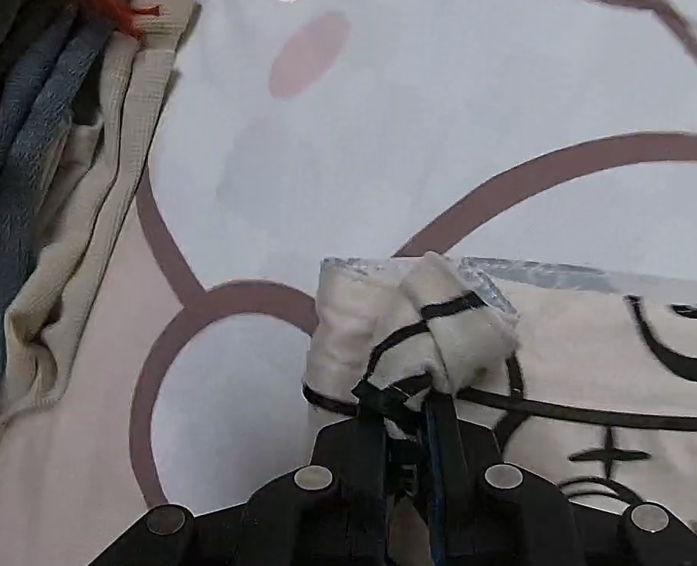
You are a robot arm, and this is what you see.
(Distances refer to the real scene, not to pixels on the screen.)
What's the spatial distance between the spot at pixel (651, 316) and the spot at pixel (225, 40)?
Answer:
216 mm
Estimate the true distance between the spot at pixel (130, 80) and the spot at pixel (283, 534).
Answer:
215 mm
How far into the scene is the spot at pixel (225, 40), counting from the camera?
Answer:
206 mm
